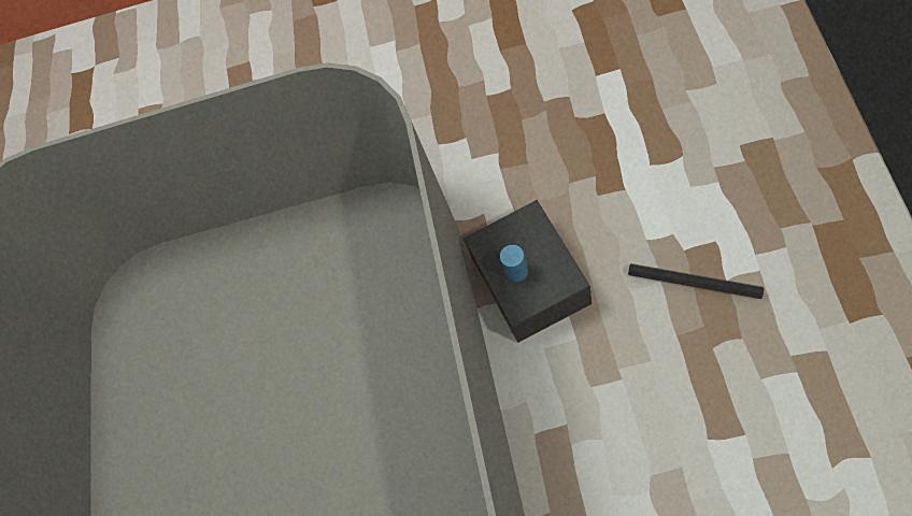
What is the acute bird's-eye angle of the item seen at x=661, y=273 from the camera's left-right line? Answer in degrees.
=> 16 degrees
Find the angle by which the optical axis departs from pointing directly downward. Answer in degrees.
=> 26 degrees
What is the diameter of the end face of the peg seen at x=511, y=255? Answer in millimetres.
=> 14 millimeters
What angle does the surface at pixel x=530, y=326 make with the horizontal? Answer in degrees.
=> 90 degrees
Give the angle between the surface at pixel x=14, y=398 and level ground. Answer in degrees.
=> 90 degrees
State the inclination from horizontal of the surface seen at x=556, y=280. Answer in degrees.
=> 0 degrees
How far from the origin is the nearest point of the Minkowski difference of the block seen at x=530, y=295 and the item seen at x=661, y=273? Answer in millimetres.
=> 30 millimeters
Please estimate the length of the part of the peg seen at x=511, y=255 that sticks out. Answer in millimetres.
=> 25 millimeters
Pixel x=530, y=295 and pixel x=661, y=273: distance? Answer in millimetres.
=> 88 millimeters
